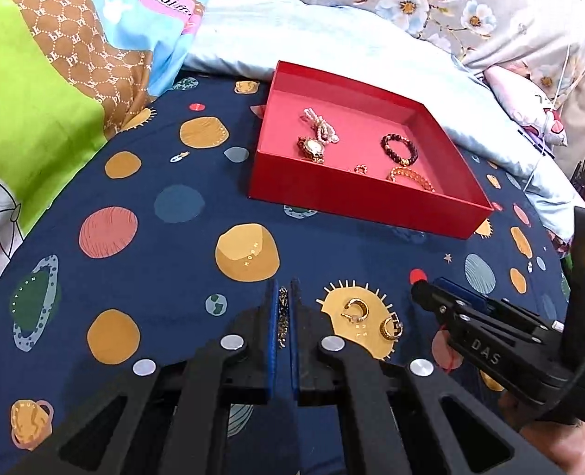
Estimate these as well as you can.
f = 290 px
Does the surface at [95, 87] appear closer to the camera than the surface at [255, 367] in this picture? Yes or no?
Answer:
No.
How far does the camera sit from the surface at [169, 55], in m? Round it.
Answer:
0.31
From where the camera sits, does the surface at [239, 33] lie nearer than the surface at [214, 308]? Yes or no?
Answer:
No.
